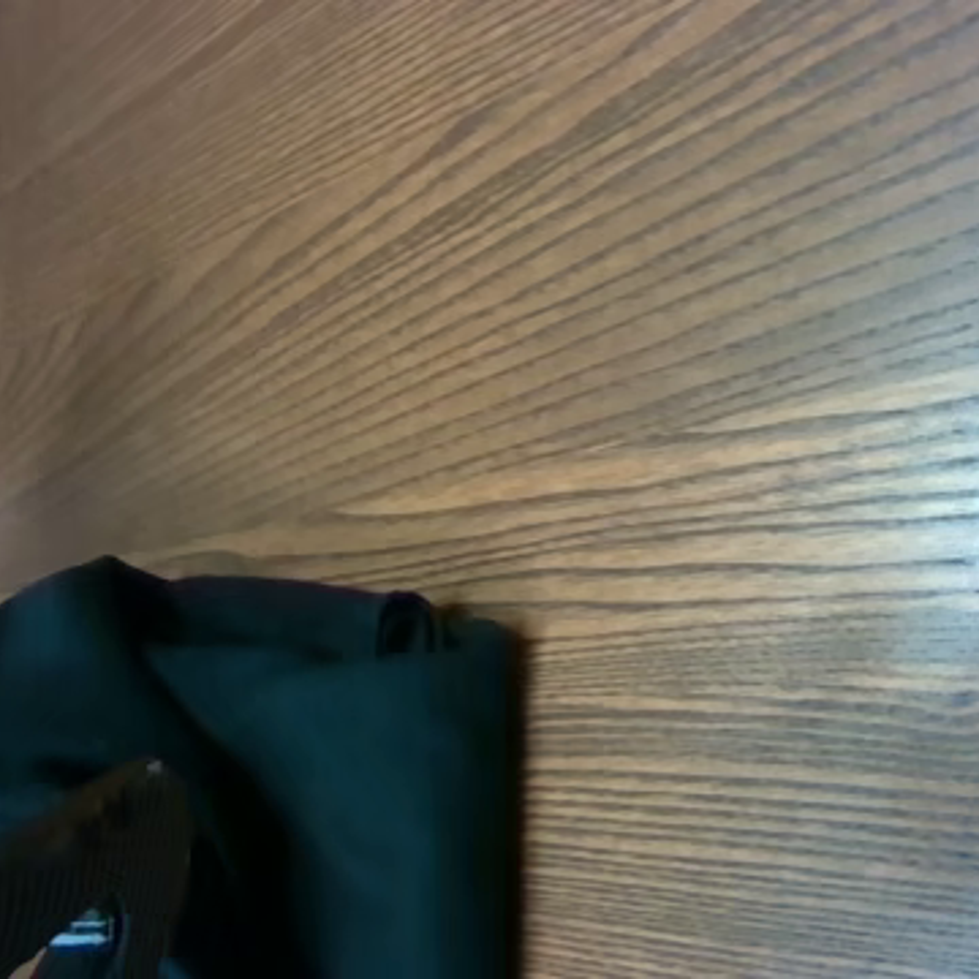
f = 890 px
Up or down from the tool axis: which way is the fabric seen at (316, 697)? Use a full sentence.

For pointing at the fabric seen at (316, 697), the required vertical shift in the gripper's own frame is down.

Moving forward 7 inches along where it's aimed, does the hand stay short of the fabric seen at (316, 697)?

No

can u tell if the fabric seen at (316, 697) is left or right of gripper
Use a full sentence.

With the gripper as reference, the fabric seen at (316, 697) sits to the left.

